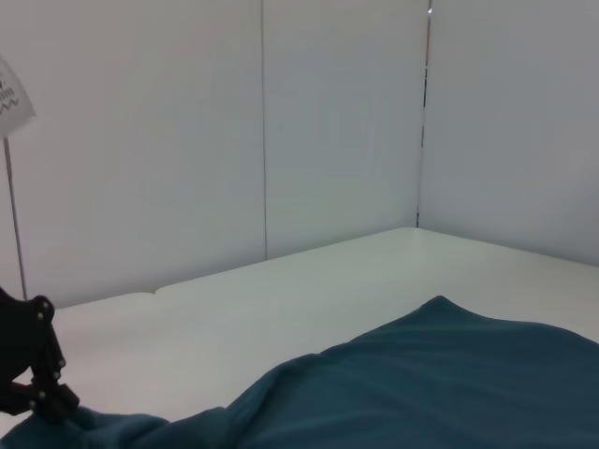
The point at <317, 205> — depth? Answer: 1.030 m
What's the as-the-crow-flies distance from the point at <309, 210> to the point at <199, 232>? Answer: 0.221 m
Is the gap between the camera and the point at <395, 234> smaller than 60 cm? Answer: No
